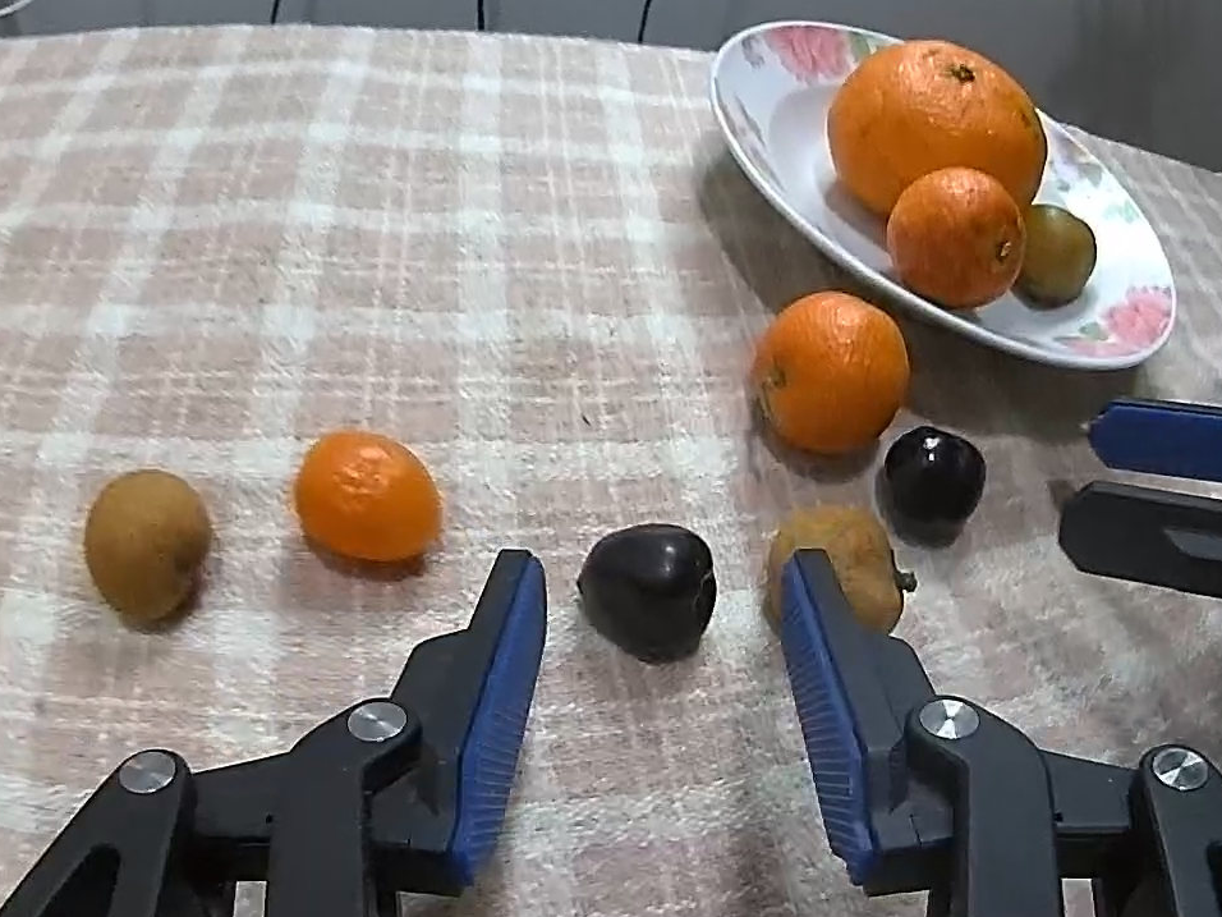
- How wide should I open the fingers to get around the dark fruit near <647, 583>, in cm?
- Approximately 2.5 centimeters
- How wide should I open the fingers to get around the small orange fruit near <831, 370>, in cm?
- Approximately 3.5 centimeters
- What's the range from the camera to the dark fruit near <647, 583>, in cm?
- Approximately 13.5 centimeters
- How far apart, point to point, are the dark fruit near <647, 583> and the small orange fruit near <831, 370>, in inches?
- Approximately 2.5 inches
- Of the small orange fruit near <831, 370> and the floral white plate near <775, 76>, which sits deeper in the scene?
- The floral white plate
